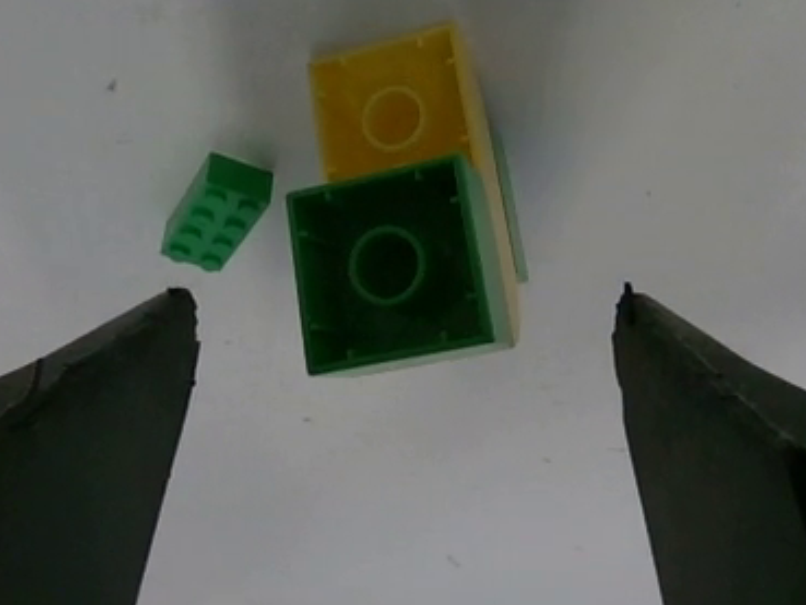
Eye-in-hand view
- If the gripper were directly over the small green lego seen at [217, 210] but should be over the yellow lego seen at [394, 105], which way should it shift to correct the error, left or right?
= right
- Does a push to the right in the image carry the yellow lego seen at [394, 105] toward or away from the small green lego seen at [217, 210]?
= away from
